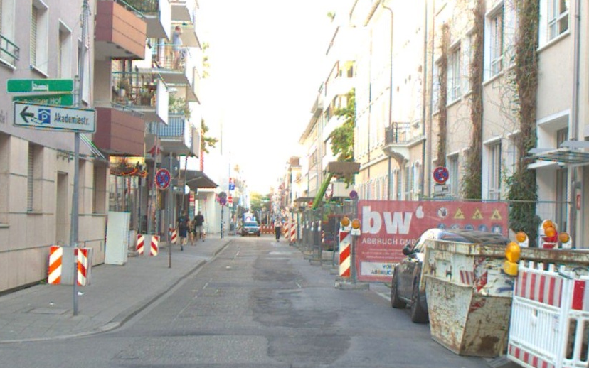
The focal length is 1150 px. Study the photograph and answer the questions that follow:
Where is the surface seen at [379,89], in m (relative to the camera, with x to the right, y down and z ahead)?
(5.09, -5.42, 69.19)

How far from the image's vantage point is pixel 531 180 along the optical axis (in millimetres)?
29498

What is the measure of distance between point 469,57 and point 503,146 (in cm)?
743

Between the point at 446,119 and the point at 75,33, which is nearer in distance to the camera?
the point at 75,33

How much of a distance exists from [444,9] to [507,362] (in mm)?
35133

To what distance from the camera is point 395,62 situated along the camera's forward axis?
197 feet

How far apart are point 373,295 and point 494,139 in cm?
1334

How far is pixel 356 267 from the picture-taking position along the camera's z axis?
26.4m

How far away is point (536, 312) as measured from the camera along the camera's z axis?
37.7ft

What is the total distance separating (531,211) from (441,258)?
1543 centimetres

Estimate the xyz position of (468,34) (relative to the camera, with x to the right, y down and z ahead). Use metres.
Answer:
(6.09, -5.01, 40.44)

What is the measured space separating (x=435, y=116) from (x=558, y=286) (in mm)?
37303

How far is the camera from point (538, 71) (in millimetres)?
29507

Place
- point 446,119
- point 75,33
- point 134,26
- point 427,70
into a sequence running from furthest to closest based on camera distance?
point 427,70 > point 446,119 > point 134,26 > point 75,33

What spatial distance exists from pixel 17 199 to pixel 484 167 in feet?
62.8

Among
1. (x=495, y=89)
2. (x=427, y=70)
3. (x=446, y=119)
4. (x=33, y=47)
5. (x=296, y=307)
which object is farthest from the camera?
(x=427, y=70)

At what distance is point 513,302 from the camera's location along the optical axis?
12.7 meters

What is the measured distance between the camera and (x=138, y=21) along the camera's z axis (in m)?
33.1

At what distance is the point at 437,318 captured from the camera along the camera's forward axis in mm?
14996

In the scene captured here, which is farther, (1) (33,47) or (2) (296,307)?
(1) (33,47)

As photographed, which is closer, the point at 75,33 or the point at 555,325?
the point at 555,325

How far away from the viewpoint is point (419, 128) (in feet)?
169

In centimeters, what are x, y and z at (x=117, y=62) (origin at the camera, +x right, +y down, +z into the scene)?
(-574, -373, 3718)
